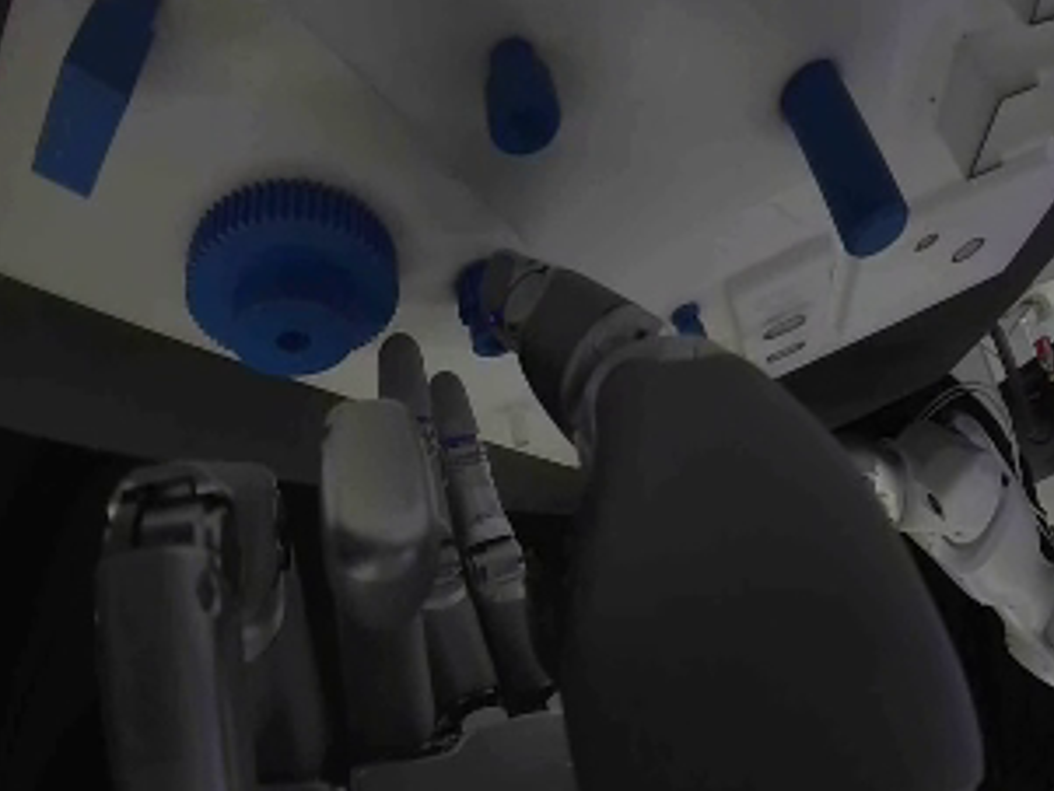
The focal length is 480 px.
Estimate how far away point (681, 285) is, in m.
0.20
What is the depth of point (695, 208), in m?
0.14
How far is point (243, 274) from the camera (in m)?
0.10
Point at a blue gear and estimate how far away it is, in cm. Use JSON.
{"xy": [288, 274], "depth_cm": 10.6}
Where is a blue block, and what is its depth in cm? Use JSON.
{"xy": [866, 211], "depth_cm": 8.8}
